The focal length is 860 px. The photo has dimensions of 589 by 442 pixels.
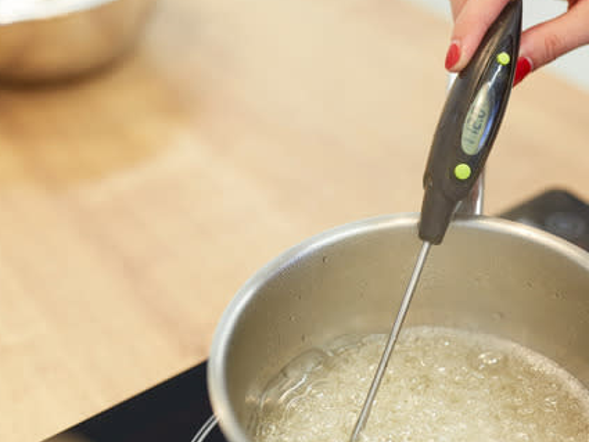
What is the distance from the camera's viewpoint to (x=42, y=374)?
693 millimetres

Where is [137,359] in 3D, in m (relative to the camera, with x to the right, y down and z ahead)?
(-0.12, 0.11, 0.70)

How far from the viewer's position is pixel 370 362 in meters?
0.58

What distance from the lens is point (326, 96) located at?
102cm

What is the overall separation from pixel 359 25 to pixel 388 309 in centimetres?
63

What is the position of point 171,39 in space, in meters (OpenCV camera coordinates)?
(-0.16, -0.24, 1.16)

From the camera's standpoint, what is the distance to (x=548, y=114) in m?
0.95

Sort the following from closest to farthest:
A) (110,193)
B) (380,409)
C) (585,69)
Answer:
(380,409), (110,193), (585,69)

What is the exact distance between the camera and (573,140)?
2.98 ft

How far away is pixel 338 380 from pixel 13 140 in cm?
58

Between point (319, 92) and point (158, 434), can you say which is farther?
point (319, 92)

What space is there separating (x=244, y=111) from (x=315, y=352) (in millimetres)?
480

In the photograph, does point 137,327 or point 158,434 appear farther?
point 137,327

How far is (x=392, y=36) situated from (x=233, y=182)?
0.35m

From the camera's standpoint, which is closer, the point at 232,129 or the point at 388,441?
the point at 388,441

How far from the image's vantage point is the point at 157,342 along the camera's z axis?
711 mm

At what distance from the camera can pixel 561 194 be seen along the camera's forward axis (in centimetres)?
80

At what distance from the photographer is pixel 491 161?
34.5 inches

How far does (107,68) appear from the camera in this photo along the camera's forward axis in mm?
1091

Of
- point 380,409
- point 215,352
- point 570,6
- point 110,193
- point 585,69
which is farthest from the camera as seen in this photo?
point 585,69

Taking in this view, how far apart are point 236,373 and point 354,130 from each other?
1.69ft

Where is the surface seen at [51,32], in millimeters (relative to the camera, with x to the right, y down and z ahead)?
(-260, -203, 965)

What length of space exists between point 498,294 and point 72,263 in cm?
41
